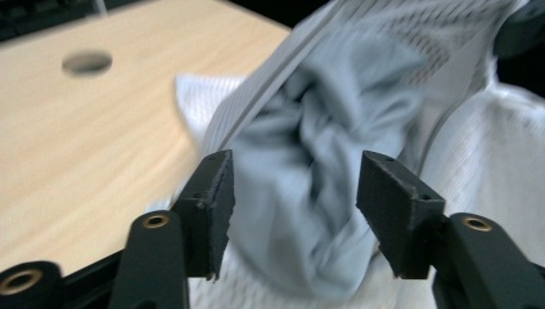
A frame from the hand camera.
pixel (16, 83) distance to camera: 10.8 in
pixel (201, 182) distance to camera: 3.1 in
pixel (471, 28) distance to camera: 5.6 in
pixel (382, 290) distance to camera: 7.6 in
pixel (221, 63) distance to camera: 13.6 in
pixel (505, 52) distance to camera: 5.4 in
